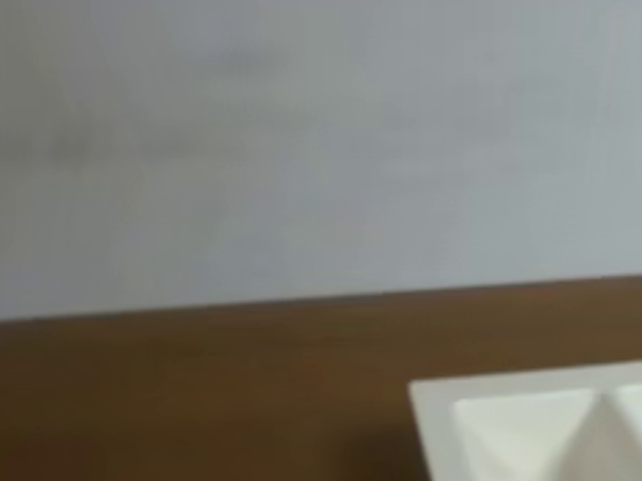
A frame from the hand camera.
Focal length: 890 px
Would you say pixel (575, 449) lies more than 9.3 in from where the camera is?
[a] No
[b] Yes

[b]

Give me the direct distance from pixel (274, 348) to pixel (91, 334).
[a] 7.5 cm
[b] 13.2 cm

[b]

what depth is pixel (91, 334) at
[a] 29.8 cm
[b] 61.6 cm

[b]

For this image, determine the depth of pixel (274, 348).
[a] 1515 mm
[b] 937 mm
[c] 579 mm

[c]

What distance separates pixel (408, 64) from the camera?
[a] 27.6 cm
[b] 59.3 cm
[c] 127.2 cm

[b]

